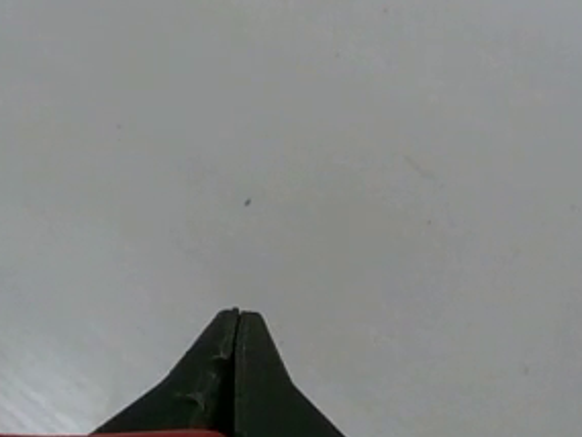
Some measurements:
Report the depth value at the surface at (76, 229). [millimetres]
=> around 354 millimeters
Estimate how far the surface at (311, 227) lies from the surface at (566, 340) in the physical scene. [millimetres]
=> around 113 millimeters
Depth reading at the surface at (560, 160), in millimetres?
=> around 359 millimeters
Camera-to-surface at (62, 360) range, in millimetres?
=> around 322 millimeters
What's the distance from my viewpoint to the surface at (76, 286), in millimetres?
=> around 339 millimeters
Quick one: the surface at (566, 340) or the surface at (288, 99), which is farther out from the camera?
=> the surface at (288, 99)
